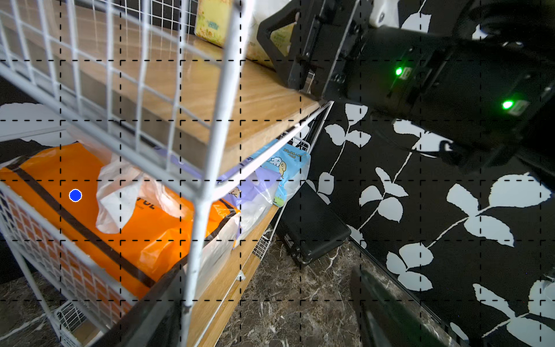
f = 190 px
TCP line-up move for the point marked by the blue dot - Left 0.129 m; up 0.016 m.
